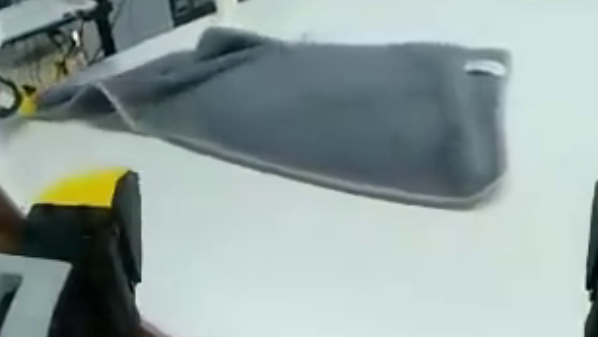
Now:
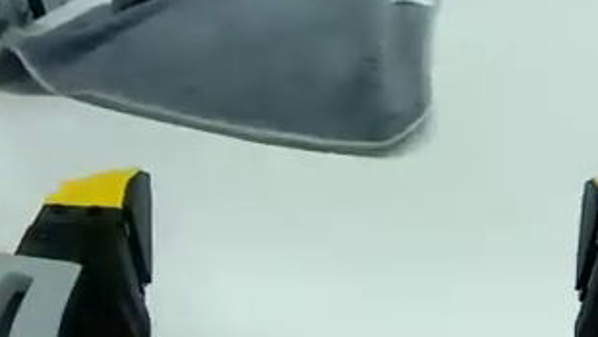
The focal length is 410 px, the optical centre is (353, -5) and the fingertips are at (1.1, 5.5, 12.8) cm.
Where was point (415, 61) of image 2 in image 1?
[490, 126]
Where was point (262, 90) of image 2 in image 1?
[345, 144]
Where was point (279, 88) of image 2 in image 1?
[362, 143]
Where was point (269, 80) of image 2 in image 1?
[353, 135]
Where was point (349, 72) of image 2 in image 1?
[428, 133]
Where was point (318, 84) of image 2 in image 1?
[400, 142]
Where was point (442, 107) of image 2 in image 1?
[518, 169]
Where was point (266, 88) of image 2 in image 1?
[349, 142]
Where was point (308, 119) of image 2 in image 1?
[391, 173]
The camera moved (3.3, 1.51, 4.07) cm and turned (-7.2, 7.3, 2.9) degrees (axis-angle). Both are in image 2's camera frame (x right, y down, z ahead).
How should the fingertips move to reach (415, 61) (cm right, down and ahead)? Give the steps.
Same point in image 1: (490, 126)
Lens distortion: too large to triangulate
Estimated depth ~ 35.3 cm
Right of the camera = (x - centre x) * depth / focal length = (415 - 353) * 35.3 / 410 = 5.3 cm
Down from the camera = (y - centre y) * depth / focal length = (61 - (-5)) * 35.3 / 410 = 5.7 cm
From the fingertips = (right, down, depth) - fingertips = (5.3, 5.7, 35.3) - (1.1, 5.5, 12.8) = (4.2, 0.2, 22.5) cm
Between the fingers? no
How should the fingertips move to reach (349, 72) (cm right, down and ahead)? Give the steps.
Same point in image 1: (428, 133)
Lens distortion: too large to triangulate
Estimated depth ~ 35.1 cm
Right of the camera = (x - centre x) * depth / focal length = (349 - 353) * 35.1 / 410 = -0.3 cm
Down from the camera = (y - centre y) * depth / focal length = (72 - (-5)) * 35.1 / 410 = 6.6 cm
From the fingertips = (right, down, depth) - fingertips = (-0.3, 6.6, 35.1) - (1.1, 5.5, 12.8) = (-1.4, 1.1, 22.3) cm
Between the fingers? no
